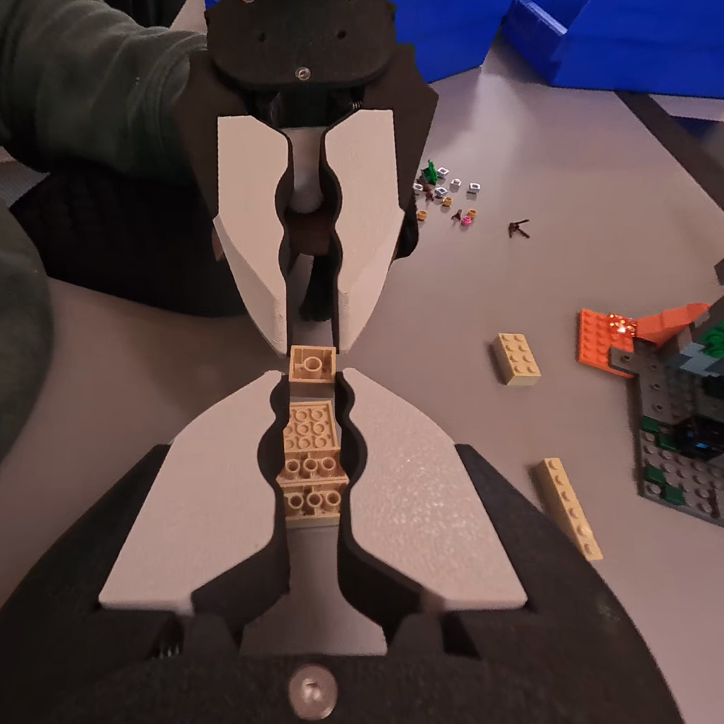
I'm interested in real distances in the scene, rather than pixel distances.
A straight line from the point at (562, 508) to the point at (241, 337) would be 0.187 m long.
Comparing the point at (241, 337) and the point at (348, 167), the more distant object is the point at (241, 337).
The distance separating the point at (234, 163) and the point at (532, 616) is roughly 0.162 m.
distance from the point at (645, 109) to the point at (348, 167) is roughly 0.587 m
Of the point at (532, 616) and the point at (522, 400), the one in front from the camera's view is the point at (532, 616).
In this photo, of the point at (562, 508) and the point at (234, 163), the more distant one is the point at (562, 508).
